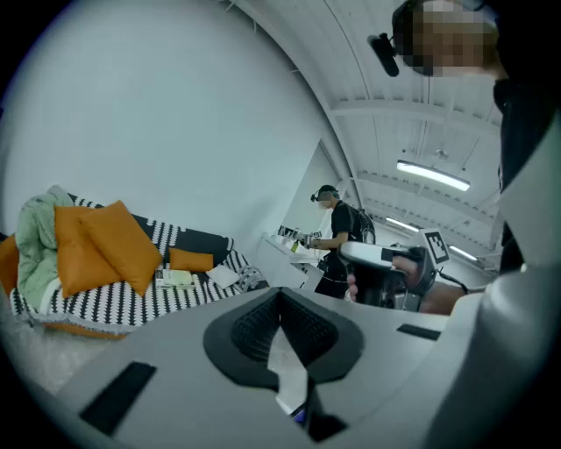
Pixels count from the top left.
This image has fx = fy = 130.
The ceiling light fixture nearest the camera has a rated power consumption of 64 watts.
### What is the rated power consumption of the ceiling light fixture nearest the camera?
64 watts.

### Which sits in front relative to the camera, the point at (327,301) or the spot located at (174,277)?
The point at (327,301).

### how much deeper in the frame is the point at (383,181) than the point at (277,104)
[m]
About 1.31 m.

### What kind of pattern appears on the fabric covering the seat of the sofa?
The fabric bears a black-and-white geometric pattern with zigzag-edged stripes.

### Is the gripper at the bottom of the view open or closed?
The gripper appears to be closed, although its jaws are only partly clear.

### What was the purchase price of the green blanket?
It cannot be determined from the photo.

